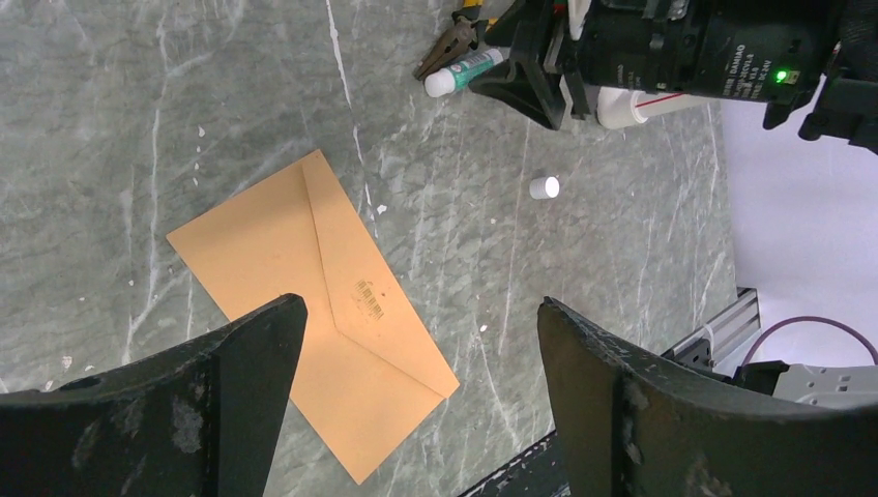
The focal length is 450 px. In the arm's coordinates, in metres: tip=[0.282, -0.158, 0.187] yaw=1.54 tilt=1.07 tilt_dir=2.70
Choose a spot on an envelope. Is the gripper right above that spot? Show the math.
Envelope: at (282, 242)
Going straight down, the gripper lands at: (273, 286)
Error right in the picture ≈ 0.004 m
Error up in the picture ≈ 0.028 m
Picture right, in the arm's axes = (cos(yaw), sin(yaw)) = (cos(1.54), sin(1.54)) = (0.031, 1.000)
Picture up, in the arm's axes = (-sin(yaw), cos(yaw)) = (-1.000, 0.031)
Move = error right × picture right + error up × picture up = 0.004 × (0.031, 1.000) + 0.028 × (-1.000, 0.031) = (-0.028, 0.005) m
Goal = tip + move = (0.282, -0.158) + (-0.028, 0.005) = (0.254, -0.153) m
Length of the move = √((-0.028)² + 0.005²) = 0.028 m
Lined up (within 0.02 m)? 0.028 ≥ 0.02, so no
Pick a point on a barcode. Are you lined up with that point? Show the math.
Barcode: at (363, 289)
Going straight down, the gripper lands at: (273, 286)
Error right in the picture ≈ 0.064 m
Error up in the picture ≈ -0.003 m
Picture right, in the arm's axes = (cos(yaw), sin(yaw)) = (cos(1.54), sin(1.54)) = (0.031, 1.000)
Picture up, in the arm's axes = (-sin(yaw), cos(yaw)) = (-1.000, 0.031)
Move = error right × picture right + error up × picture up = 0.064 × (0.031, 1.000) + (-0.003) × (-1.000, 0.031) = (0.005, 0.064) m
Goal = tip + move = (0.282, -0.158) + (0.005, 0.064) = (0.287, -0.094) m
Length of the move = √(0.005² + 0.064²) = 0.064 m
Lined up (within 0.02 m)? 0.064 ≥ 0.02, so no
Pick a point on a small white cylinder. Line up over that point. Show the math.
Small white cylinder: at (544, 185)
Going straight down, the gripper lands at: (273, 286)
Error right in the picture ≈ 0.235 m
Error up in the picture ≈ 0.091 m
Picture right, in the arm's axes = (cos(yaw), sin(yaw)) = (cos(1.54), sin(1.54)) = (0.031, 1.000)
Picture up, in the arm's axes = (-sin(yaw), cos(yaw)) = (-1.000, 0.031)
Move = error right × picture right + error up × picture up = 0.235 × (0.031, 1.000) + 0.091 × (-1.000, 0.031) = (-0.084, 0.238) m
Goal = tip + move = (0.282, -0.158) + (-0.084, 0.238) = (0.198, 0.080) m
Length of the move = √((-0.084)² + 0.238²) = 0.252 m
Lined up already (within 0.02 m)? 0.252 ≥ 0.02, so no
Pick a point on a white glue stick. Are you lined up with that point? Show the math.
White glue stick: at (449, 80)
Going straight down, the gripper lands at: (273, 286)
Error right in the picture ≈ 0.122 m
Error up in the picture ≈ 0.160 m
Picture right, in the arm's axes = (cos(yaw), sin(yaw)) = (cos(1.54), sin(1.54)) = (0.031, 1.000)
Picture up, in the arm's axes = (-sin(yaw), cos(yaw)) = (-1.000, 0.031)
Move = error right × picture right + error up × picture up = 0.122 × (0.031, 1.000) + 0.160 × (-1.000, 0.031) = (-0.156, 0.127) m
Goal = tip + move = (0.282, -0.158) + (-0.156, 0.127) = (0.126, -0.031) m
Length of the move = √((-0.156)² + 0.127²) = 0.201 m
Lined up (within 0.02 m)? 0.201 ≥ 0.02, so no
